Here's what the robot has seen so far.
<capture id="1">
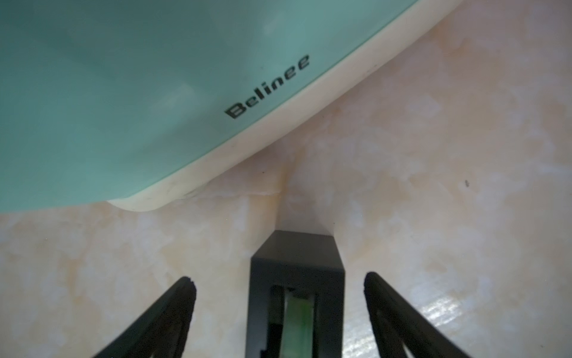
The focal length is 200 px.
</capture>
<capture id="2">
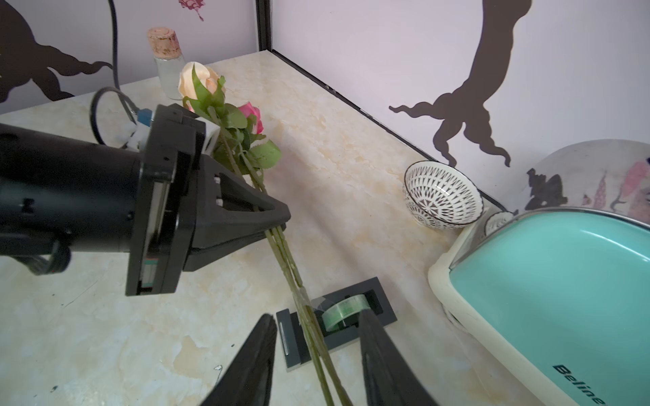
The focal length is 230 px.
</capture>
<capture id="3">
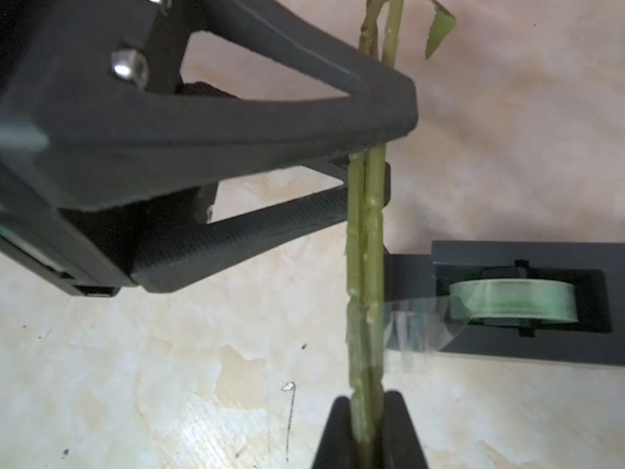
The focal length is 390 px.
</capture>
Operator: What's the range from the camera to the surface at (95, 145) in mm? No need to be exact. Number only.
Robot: 69
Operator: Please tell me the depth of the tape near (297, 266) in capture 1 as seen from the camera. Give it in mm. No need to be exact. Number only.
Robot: 91
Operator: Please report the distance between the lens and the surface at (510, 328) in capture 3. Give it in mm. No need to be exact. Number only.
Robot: 146
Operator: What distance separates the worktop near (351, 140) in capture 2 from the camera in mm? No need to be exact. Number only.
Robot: 481
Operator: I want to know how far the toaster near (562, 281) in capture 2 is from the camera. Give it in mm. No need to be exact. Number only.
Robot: 186
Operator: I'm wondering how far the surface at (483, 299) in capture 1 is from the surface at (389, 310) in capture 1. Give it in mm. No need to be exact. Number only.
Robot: 100
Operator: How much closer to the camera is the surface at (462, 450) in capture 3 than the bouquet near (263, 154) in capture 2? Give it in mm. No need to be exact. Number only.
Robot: 54
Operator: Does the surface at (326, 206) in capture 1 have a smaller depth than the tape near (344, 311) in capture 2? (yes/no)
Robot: Yes.
